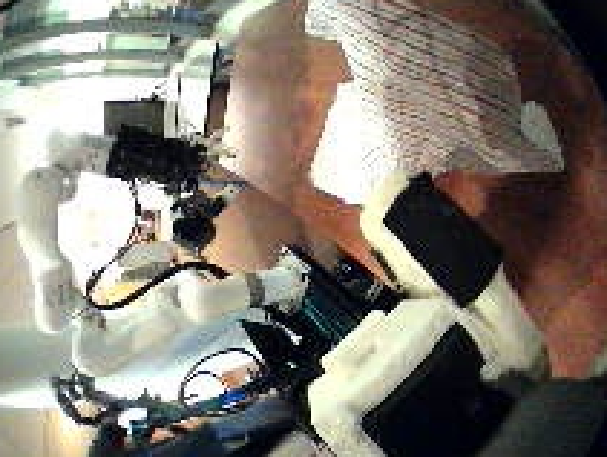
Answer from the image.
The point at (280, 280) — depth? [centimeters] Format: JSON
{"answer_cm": 57.3}
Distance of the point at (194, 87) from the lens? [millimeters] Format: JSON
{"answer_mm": 1081}
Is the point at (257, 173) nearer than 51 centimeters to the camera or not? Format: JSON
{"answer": false}
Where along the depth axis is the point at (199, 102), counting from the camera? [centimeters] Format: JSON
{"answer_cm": 102.0}
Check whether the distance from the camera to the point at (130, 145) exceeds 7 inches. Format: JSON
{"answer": true}
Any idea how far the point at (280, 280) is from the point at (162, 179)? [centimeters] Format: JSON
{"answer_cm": 39.7}
